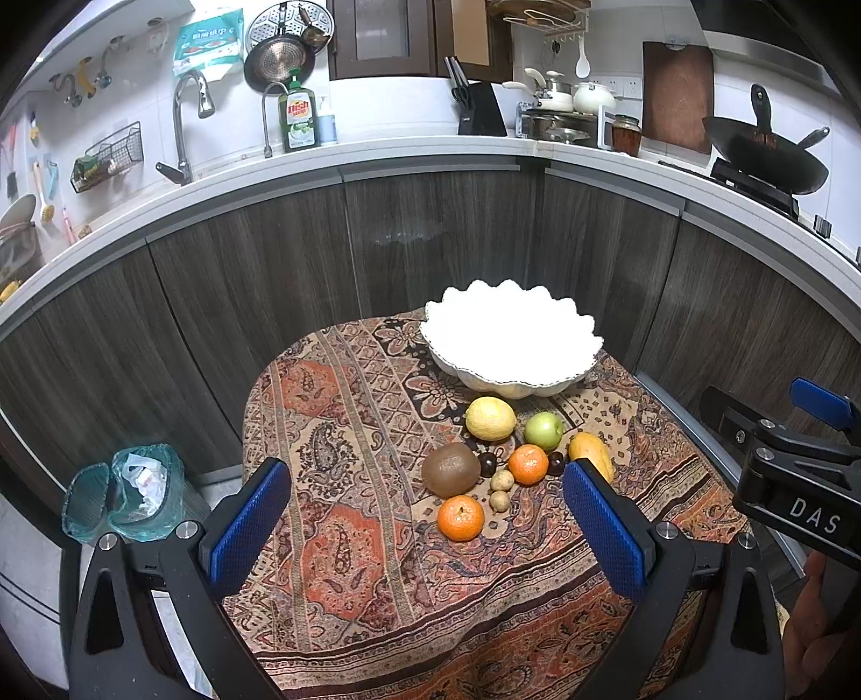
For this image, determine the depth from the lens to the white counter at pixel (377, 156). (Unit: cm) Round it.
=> 51 cm.
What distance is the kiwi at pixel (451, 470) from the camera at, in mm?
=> 336 mm.
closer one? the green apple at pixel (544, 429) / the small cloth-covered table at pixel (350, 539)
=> The small cloth-covered table.
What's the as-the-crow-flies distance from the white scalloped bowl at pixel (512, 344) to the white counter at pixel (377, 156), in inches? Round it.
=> 17 in.
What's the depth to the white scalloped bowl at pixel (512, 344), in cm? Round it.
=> 56 cm.
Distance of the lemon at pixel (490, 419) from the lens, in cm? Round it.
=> 39 cm.
